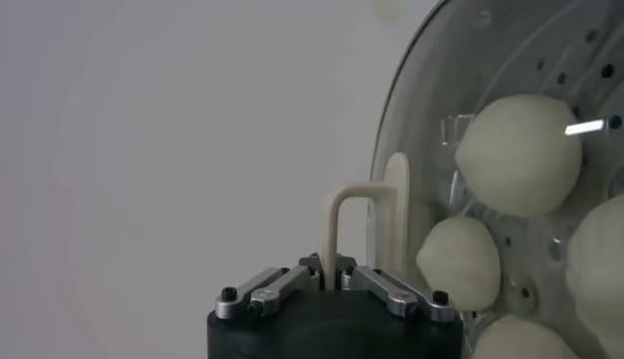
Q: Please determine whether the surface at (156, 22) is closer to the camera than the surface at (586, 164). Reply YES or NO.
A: NO
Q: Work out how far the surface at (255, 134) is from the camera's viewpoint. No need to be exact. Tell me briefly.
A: About 51 cm from the camera.
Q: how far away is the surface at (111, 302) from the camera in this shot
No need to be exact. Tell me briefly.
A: Depth: 48 cm.
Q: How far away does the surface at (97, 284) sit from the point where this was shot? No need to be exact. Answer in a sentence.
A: I'd say 48 cm.
